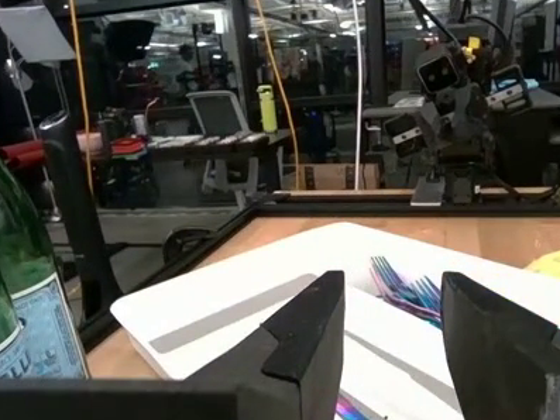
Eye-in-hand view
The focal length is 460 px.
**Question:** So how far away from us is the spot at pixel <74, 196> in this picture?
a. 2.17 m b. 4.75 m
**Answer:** a.

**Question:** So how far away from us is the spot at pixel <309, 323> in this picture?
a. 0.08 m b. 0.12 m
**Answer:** a.

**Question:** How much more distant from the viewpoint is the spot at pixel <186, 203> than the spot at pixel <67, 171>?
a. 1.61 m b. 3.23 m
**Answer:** a.

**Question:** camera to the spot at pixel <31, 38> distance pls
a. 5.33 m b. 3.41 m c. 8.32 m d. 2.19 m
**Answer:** d.

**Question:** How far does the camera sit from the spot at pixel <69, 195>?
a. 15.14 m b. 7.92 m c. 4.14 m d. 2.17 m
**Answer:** d.

